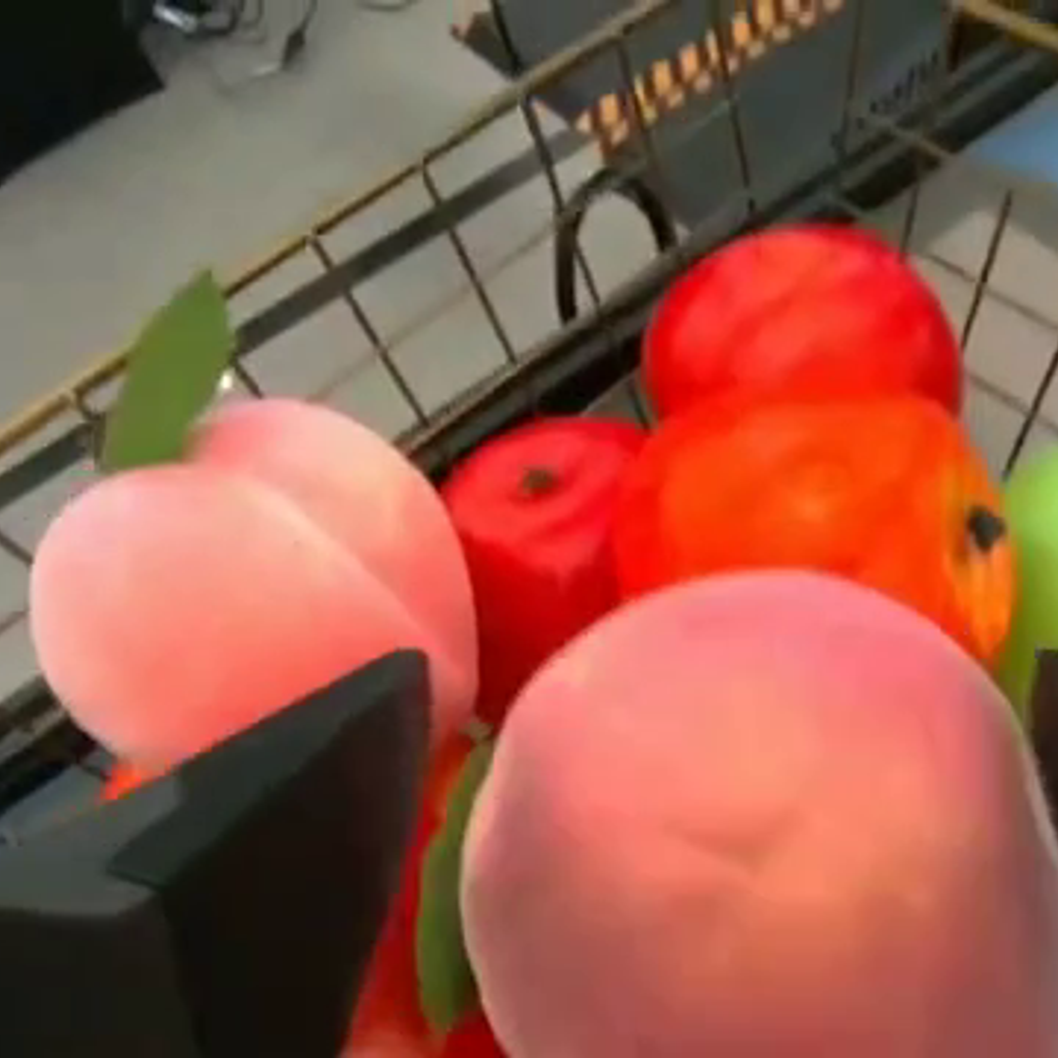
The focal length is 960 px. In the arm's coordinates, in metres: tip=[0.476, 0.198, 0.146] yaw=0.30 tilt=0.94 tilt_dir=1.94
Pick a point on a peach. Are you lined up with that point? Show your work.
Peach: pixel (768, 868)
Going straight down, the gripper lands at: (730, 704)
Error right in the image ≈ 0.003 m
Error up in the image ≈ -0.021 m
Image right, in the arm's axes = (cos(yaw), sin(yaw)) = (cos(0.30), sin(0.30)) = (0.955, 0.296)
Image up, in the arm's axes = (-sin(yaw), cos(yaw)) = (-0.296, 0.955)
Move = error right × image right + error up × image up = 0.003 × (0.955, 0.296) + (-0.021) × (-0.296, 0.955) = (0.009, -0.019) m
New position = tip + move = (0.476, 0.198) + (0.009, -0.019) = (0.485, 0.179) m
Length of the move = √(0.009² + (-0.019)²) = 0.021 m
Lined up (within 0.02 m)? 0.021 ≥ 0.02, so no
